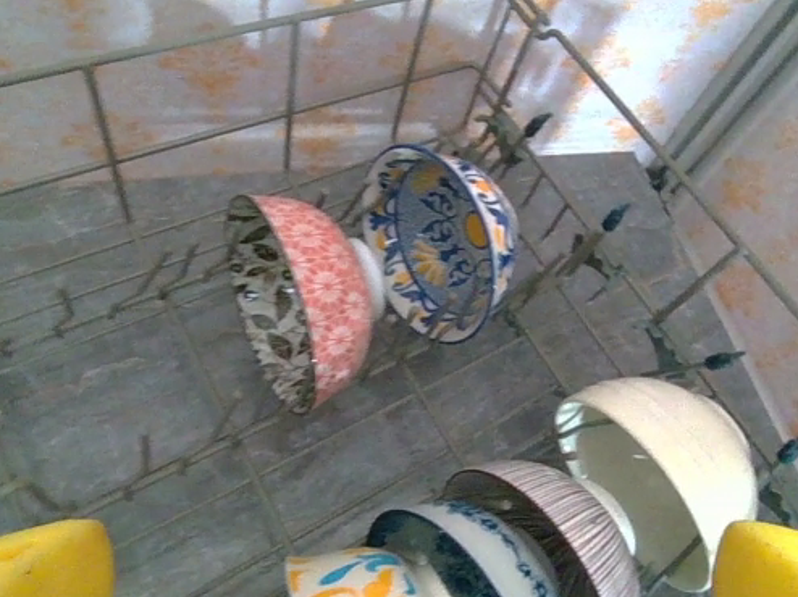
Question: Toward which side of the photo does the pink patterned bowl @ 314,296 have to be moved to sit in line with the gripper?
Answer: right

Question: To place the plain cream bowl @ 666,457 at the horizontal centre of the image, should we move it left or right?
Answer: left

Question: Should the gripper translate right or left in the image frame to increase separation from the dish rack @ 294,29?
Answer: right

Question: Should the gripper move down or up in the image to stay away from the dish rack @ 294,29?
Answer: down

